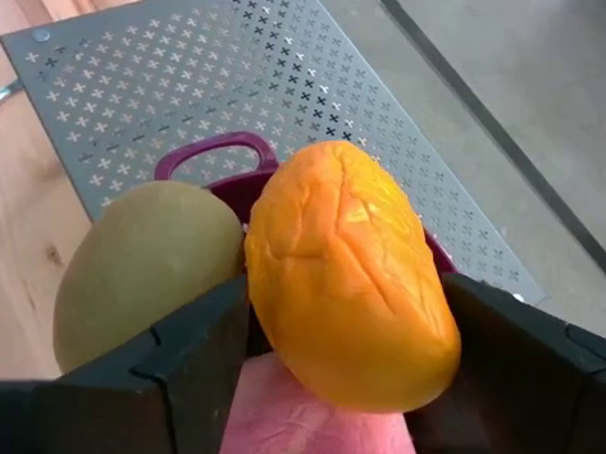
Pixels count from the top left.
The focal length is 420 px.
<question>How far do you reckon point 581,96 is from point 568,22, in meters? Answer in JSON.</question>
<answer>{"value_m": 0.463}</answer>
<question>Pick the nearer of point 581,96 and point 39,49. Answer in JSON.</question>
<answer>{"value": "point 39,49"}</answer>
<question>Give me the depth of point 5,127. [meters] Answer in JSON.</question>
<answer>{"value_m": 0.384}</answer>
<question>How far from the camera would you say point 568,22 is, in meters? Answer in JSON.</question>
<answer>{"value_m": 1.980}</answer>
<question>Please tell me the depth of point 564,238 as seen from the camera. [meters] Answer in JSON.</question>
<answer>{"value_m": 1.484}</answer>
<question>Please report the distance between the lens and point 235,348. [meters] Answer in JSON.</question>
<answer>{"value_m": 0.092}</answer>
